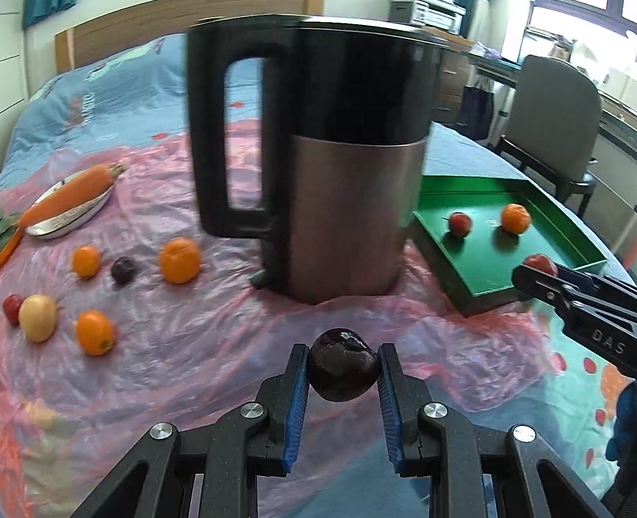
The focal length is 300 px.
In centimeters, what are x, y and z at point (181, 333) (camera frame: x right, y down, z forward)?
(-12.0, 6.2, 23.8)

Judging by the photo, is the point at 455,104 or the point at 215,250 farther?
the point at 455,104

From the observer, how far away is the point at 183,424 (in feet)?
0.59

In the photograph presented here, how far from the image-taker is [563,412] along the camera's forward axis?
18.1 centimetres

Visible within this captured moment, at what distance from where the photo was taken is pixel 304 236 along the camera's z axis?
234mm

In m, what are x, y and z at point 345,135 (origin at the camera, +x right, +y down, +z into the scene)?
(0.016, -0.077, 0.176)

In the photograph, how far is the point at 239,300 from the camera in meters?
0.27

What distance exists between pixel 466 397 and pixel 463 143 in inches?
24.90

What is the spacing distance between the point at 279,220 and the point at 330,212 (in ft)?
0.13

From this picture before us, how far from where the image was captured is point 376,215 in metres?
0.22

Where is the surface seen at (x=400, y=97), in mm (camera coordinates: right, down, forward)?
(48, -100, 161)

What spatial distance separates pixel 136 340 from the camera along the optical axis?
0.23 m

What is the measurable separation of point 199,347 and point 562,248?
1.644ft

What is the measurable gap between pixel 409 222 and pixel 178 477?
24.9 cm

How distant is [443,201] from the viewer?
0.41 m

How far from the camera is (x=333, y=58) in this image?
0.14m

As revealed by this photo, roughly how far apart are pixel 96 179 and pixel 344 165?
1.372ft

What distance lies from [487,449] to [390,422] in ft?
0.10

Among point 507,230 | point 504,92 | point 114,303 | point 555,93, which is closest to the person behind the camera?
point 114,303

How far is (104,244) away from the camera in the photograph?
1.016ft

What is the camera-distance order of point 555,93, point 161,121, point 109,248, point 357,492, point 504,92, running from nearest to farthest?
point 357,492 < point 109,248 < point 161,121 < point 555,93 < point 504,92

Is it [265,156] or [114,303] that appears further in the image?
[114,303]

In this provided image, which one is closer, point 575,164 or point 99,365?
point 99,365
